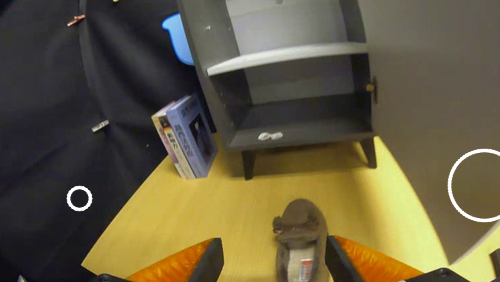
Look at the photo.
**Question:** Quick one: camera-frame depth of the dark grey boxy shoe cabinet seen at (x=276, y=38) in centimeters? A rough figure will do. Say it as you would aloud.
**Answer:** Sixty centimetres.

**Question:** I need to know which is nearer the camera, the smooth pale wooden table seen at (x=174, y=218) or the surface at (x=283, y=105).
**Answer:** The smooth pale wooden table seen at (x=174, y=218).

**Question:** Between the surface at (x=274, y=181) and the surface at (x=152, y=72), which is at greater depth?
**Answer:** The surface at (x=152, y=72).

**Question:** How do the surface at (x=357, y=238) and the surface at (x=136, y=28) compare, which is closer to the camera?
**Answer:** The surface at (x=357, y=238).

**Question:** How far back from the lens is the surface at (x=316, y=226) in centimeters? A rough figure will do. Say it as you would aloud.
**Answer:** Thirty-four centimetres.

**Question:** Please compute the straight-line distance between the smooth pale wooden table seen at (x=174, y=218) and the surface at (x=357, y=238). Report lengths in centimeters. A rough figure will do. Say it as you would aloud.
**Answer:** Forty-four centimetres.

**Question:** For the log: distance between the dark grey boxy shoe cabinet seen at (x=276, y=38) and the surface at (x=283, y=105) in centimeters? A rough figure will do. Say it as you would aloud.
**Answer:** Twenty-five centimetres.

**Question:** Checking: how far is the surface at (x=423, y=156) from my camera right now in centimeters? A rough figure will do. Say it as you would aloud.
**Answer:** Twenty-one centimetres.

